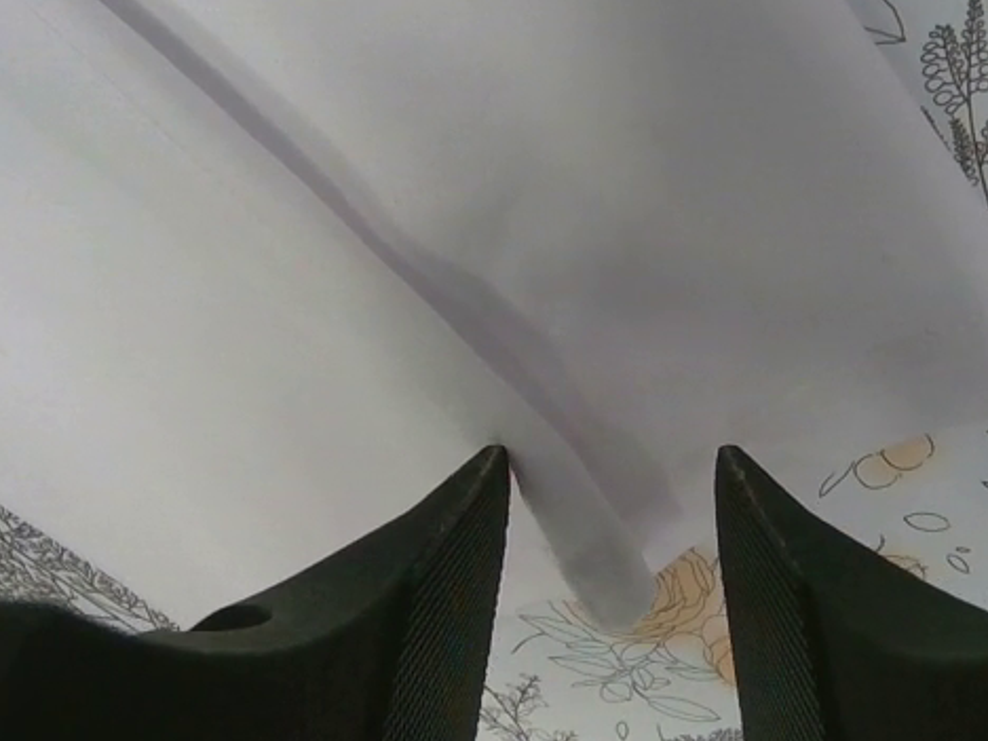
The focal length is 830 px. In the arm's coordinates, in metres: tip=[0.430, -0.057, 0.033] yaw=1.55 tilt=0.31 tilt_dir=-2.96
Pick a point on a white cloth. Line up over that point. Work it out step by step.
White cloth: pixel (638, 218)
Where the gripper would land: (616, 400)
Offset right in the image ≈ 0.003 m
Offset up in the image ≈ 0.039 m
Image right, in the arm's axes = (cos(yaw), sin(yaw)) = (cos(1.55), sin(1.55)) = (0.021, 1.000)
Image up, in the arm's axes = (-sin(yaw), cos(yaw)) = (-1.000, 0.021)
Move = offset right * image right + offset up * image up = 0.003 * (0.021, 1.000) + 0.039 * (-1.000, 0.021) = (-0.039, 0.004) m
Target = tip + move = (0.430, -0.057) + (-0.039, 0.004) = (0.391, -0.053) m
Length of the move = sqrt((-0.039)^2 + 0.004^2) = 0.039 m
Lined up before moving (within 0.02 m)? 0.039 >= 0.02, so no
